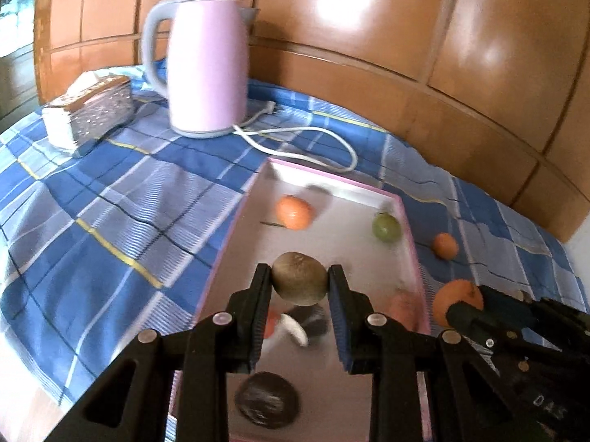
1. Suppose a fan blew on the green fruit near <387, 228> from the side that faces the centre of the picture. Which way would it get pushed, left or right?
right
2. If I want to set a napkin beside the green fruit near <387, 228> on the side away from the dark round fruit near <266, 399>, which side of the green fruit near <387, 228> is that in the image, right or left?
right
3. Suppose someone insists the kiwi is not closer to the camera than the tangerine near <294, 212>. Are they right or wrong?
wrong
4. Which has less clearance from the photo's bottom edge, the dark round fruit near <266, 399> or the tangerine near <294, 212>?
the dark round fruit
